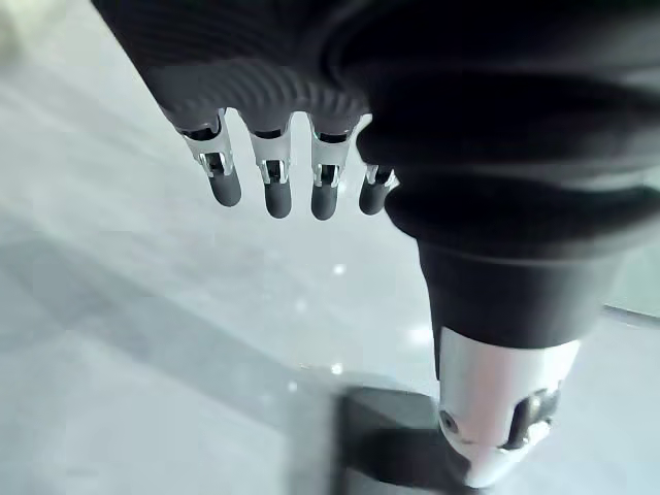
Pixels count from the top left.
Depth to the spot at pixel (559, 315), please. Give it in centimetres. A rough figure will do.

6 centimetres

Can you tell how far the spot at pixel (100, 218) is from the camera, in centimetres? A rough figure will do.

11 centimetres

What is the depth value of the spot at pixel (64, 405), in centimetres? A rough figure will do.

9 centimetres

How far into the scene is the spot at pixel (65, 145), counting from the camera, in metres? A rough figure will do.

0.12 metres

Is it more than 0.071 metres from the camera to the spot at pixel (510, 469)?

Yep

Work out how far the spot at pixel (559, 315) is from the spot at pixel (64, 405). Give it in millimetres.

127 millimetres

